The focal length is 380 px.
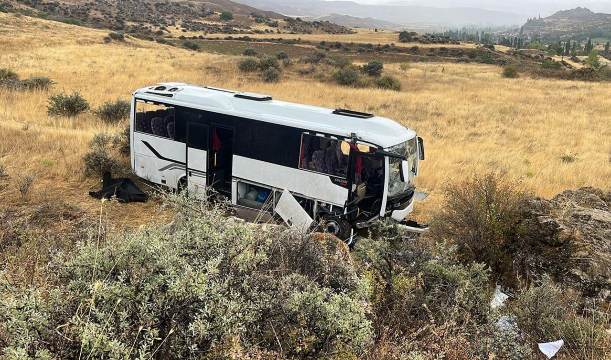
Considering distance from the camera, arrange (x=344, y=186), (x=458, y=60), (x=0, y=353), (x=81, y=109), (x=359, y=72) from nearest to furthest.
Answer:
(x=0, y=353) → (x=344, y=186) → (x=81, y=109) → (x=359, y=72) → (x=458, y=60)

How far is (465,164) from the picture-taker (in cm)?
1289

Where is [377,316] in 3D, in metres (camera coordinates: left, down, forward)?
(-0.82, 1.55, 4.31)

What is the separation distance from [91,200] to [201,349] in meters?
7.86

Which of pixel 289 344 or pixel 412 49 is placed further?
pixel 412 49

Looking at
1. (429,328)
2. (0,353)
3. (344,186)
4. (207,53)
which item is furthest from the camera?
(207,53)

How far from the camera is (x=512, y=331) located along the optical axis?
14.0 ft

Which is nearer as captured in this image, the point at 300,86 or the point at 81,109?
the point at 81,109

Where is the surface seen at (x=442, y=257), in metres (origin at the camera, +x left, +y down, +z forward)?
(-2.02, 1.14, 5.59)

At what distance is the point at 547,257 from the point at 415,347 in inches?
141

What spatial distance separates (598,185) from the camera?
1112 centimetres

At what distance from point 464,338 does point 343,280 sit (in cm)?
130

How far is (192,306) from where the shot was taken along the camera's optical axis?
2.66 m

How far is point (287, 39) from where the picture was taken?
65.2 meters

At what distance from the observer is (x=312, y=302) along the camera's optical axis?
3.17 m

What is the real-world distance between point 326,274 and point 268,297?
115cm

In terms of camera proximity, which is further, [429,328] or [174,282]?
[429,328]

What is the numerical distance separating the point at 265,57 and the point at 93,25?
4285 centimetres

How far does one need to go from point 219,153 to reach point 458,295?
252 inches

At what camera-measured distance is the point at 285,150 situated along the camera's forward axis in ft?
27.0

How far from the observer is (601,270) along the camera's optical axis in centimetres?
523

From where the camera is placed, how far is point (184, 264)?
2.84 meters

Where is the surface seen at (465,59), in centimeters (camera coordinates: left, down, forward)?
(-2153, -1625, 5106)
